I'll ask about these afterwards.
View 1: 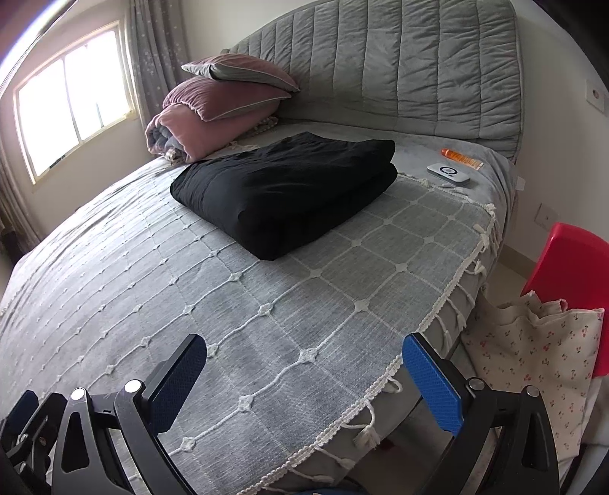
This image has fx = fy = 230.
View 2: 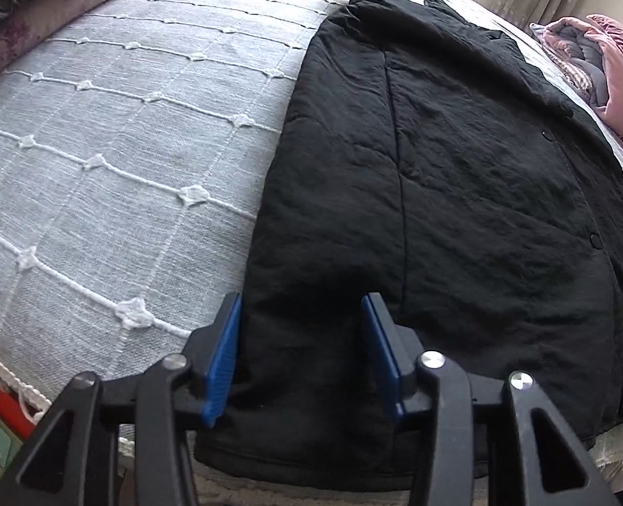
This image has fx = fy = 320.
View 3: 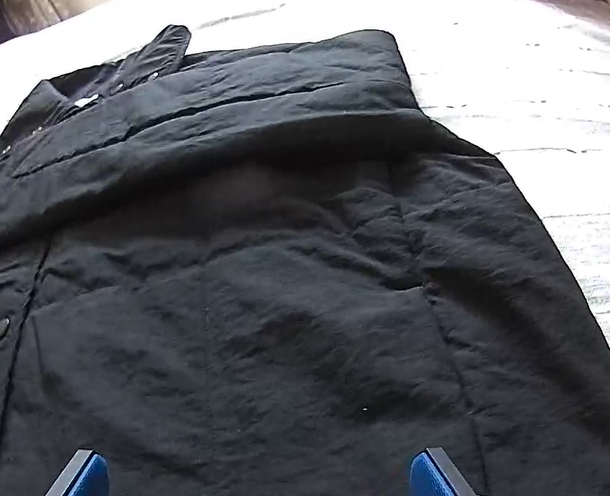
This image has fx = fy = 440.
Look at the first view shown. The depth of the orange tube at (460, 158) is 48.8 cm.
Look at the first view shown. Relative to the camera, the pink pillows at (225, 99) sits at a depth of 67.7 cm.
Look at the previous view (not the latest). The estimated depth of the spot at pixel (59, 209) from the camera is 15.4 cm.
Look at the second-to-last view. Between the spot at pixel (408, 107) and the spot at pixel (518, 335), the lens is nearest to the spot at pixel (518, 335).
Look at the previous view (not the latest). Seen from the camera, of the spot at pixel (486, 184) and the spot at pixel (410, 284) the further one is the spot at pixel (486, 184).
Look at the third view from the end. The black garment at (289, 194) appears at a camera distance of 26.9 cm.
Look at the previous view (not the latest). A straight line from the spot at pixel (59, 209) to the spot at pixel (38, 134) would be 9.1 cm long.
